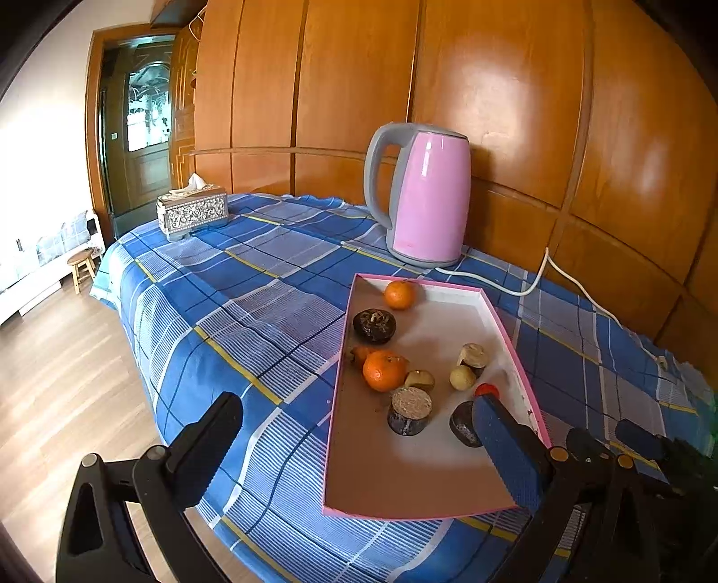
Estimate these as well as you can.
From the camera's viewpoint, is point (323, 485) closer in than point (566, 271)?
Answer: yes
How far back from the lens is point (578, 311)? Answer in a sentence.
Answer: It's 405 mm away.
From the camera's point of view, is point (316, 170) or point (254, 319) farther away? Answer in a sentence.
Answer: Point (316, 170), it's more distant.
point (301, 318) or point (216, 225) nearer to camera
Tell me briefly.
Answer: Looks like point (301, 318).
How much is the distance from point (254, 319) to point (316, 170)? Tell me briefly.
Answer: 591 mm
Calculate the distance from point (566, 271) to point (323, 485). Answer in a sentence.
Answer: I get 603 mm.
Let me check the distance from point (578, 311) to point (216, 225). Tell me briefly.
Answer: Somewhere around 807 mm.
